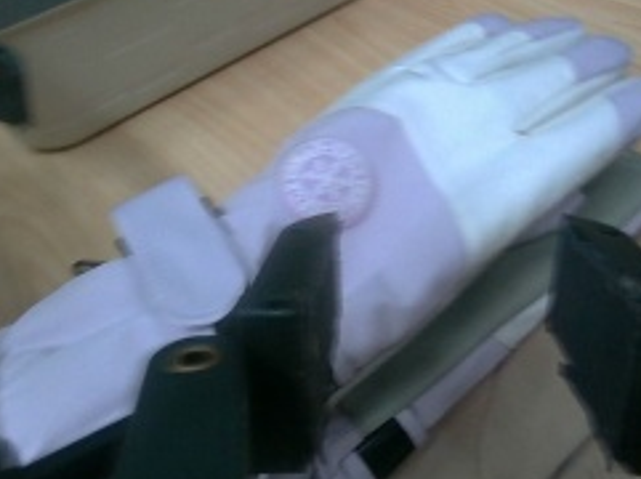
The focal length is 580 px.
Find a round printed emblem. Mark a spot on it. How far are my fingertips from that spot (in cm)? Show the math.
Where the fingertips would meet: pixel (435, 270), depth: about 11.2 cm
Round printed emblem: pixel (325, 179), depth: about 17.2 cm
Ahead = object depth - fingertip depth = 17.2 - 11.2 = 6.0 cm
Right of the fingertips: about -2.8 cm
Down from the fingertips: about -2.3 cm
Distance = sqrt(ahead^2 + right^2 + down^2) = sqrt(6.0^2 + (-2.8)^2 + (-2.3)^2) = 7.0 cm
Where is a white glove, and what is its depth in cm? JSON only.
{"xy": [456, 150], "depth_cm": 17.8}
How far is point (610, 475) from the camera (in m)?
0.18
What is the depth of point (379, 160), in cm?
17.8
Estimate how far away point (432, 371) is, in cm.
18.0
